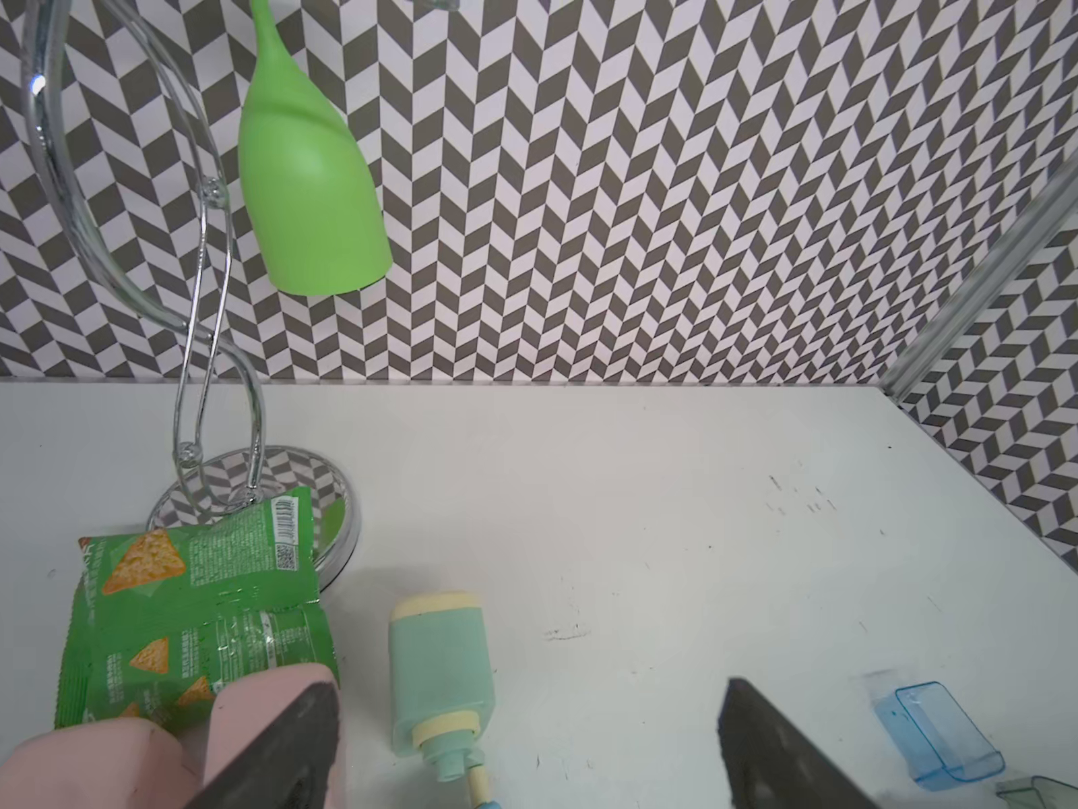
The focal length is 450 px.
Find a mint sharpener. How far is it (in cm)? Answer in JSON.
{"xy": [439, 666], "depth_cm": 24.2}
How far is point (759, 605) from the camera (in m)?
0.404
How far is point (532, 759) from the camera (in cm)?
29.4
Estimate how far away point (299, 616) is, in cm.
28.5
